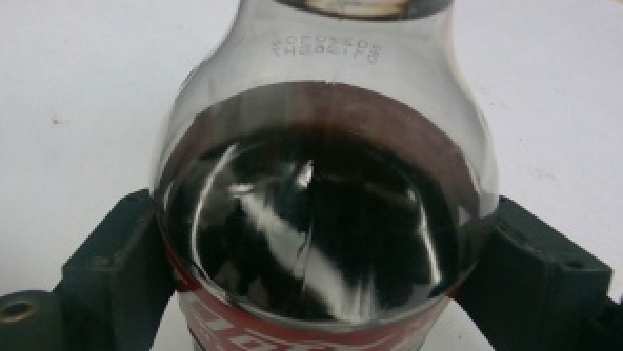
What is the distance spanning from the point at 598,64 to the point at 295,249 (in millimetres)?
334

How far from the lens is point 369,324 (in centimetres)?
7.0

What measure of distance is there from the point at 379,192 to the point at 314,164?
0.01 m

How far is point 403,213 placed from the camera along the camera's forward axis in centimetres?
7.0

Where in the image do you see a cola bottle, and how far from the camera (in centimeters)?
(325, 211), 6.8 centimeters

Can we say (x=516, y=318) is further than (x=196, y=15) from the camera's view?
No

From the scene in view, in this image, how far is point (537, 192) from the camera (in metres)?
0.25

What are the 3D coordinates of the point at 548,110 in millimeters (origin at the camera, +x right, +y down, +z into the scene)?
(143, -39, 293)

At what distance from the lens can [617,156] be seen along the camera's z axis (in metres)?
0.27

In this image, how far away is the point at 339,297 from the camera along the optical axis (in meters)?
0.07

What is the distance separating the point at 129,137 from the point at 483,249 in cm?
22.8

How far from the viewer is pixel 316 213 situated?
0.221 ft

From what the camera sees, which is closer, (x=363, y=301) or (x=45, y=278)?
(x=363, y=301)

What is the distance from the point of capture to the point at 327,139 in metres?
0.07

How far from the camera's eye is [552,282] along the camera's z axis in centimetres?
7.7

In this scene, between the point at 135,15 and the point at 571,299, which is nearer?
the point at 571,299

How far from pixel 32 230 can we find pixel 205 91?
0.19 m

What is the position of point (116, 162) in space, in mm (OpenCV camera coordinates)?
(-110, -7, 250)
